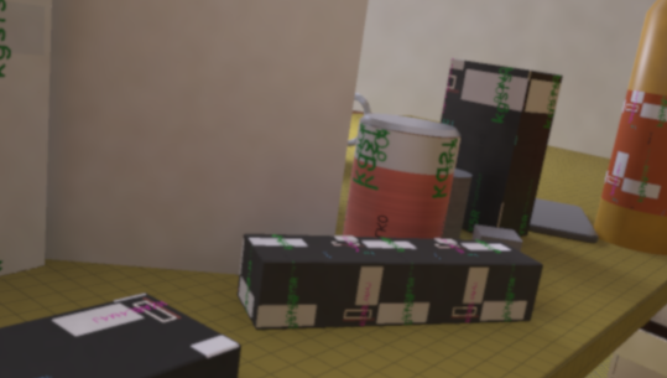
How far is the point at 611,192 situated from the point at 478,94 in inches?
7.30

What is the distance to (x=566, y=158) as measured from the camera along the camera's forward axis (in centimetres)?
135.2

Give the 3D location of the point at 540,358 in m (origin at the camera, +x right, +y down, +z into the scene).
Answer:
(0.119, 0.097, 0.370)

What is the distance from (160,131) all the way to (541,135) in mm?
368

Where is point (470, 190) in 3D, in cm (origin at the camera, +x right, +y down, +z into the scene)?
(13.2, 0.1, 62.9)

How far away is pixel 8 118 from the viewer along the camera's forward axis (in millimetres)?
368

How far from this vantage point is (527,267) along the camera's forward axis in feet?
1.35

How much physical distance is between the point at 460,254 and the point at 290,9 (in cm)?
18.3

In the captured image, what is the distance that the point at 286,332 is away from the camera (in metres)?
0.36

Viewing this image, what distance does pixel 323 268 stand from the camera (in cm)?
36.2

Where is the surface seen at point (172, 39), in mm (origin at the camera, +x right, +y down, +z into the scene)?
(-95, -88, 400)

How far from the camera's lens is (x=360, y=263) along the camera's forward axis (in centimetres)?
37.0

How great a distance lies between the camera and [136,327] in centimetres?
28.4

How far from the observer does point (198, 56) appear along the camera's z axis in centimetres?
40.4

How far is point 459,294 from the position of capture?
39.9 cm
